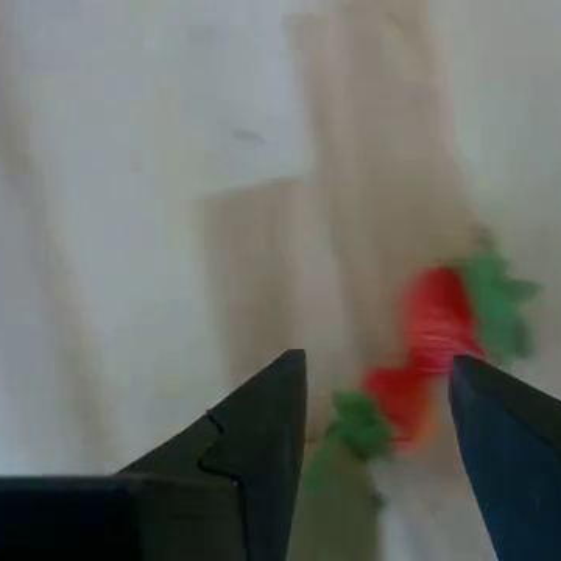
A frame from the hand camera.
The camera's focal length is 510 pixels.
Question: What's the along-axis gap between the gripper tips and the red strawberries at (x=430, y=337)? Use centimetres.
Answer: Approx. 4 centimetres

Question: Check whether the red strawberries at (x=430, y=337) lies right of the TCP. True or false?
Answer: True

